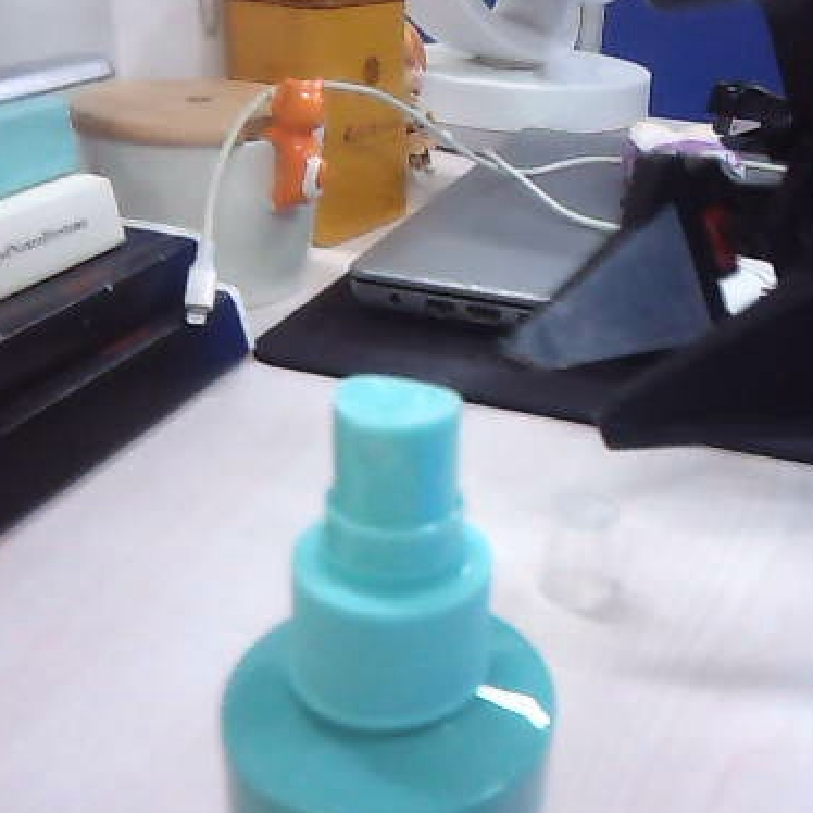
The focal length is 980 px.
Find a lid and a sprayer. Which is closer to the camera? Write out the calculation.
Lid: pixel (579, 557), depth ≈ 28.5 cm
Sprayer: pixel (392, 761), depth ≈ 12.7 cm
Comparison: 12.7 < 28.5
Closer to the camera: sprayer
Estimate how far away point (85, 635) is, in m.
0.24
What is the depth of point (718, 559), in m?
0.29
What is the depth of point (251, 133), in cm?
39.2
